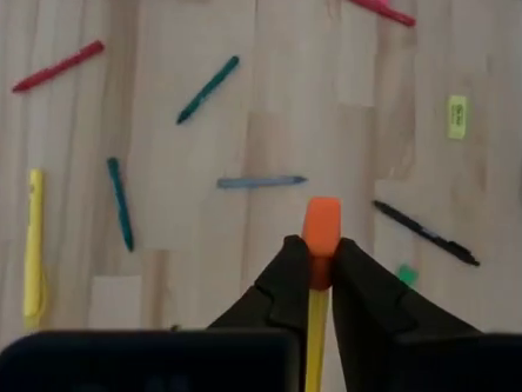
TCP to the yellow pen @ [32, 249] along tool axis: 0.193 m
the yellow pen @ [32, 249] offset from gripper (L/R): left 0.233 m
